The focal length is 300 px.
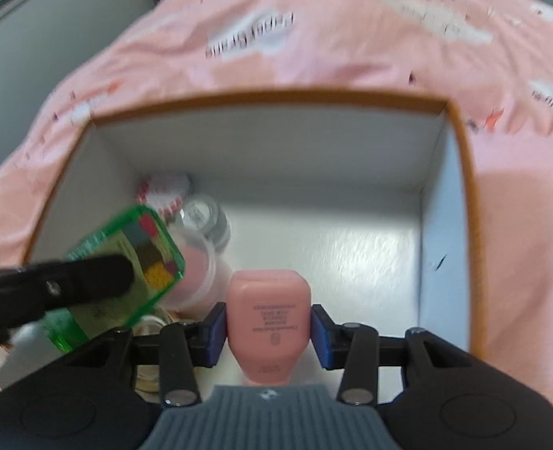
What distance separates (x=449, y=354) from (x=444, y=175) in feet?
0.489

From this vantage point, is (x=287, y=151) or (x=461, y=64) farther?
(x=461, y=64)

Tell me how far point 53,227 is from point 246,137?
180mm

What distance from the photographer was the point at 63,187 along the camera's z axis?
210 mm

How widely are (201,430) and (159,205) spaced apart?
27.2 cm

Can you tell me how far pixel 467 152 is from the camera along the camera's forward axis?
0.141 m

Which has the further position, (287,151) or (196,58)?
(196,58)

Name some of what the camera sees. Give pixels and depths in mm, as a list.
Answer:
- box (465, 161): 143 mm
- pink bottle (268, 314): 123 mm

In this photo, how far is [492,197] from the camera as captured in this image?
7.11 inches

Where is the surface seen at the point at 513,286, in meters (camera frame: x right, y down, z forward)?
(0.150, 0.036, 0.143)

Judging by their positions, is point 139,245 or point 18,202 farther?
point 18,202

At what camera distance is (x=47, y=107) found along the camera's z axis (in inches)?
19.54

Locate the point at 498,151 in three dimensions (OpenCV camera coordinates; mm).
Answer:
(182, -62, 192)

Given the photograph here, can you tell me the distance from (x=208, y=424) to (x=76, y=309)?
96 millimetres

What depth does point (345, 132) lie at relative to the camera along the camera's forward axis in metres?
0.208

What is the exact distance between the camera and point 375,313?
222mm

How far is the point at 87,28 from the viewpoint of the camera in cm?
113.3

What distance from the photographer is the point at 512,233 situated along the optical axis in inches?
6.25
